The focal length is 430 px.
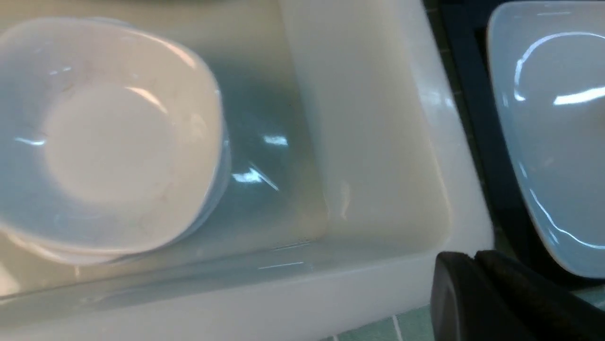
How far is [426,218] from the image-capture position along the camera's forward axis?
0.677 feet

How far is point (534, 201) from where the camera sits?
1.156 feet

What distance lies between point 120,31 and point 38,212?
4.07 inches

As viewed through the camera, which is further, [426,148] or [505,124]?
[505,124]

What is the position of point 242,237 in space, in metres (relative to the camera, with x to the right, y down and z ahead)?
(-0.044, 0.045, 0.307)

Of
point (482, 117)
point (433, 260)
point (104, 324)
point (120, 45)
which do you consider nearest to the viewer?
point (104, 324)

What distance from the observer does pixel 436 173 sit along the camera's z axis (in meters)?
0.195

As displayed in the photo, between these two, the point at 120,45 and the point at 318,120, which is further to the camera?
the point at 318,120

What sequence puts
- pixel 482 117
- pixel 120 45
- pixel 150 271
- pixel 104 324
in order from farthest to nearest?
pixel 482 117 → pixel 150 271 → pixel 120 45 → pixel 104 324

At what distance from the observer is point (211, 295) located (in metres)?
0.163

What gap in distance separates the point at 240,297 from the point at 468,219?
105 millimetres

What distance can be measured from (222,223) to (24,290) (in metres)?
0.129

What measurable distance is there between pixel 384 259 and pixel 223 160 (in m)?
0.103

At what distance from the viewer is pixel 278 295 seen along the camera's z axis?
168 mm

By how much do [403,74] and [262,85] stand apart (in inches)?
6.08

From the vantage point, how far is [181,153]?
24.2 cm

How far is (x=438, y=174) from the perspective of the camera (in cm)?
19.4

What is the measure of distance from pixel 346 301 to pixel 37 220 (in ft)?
0.512

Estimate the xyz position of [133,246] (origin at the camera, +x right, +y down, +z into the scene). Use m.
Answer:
(-0.084, 0.035, 0.212)

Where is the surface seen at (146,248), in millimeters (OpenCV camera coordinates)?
(-78, 36, 211)

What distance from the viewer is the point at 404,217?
8.89 inches

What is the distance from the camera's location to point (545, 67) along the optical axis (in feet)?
1.295
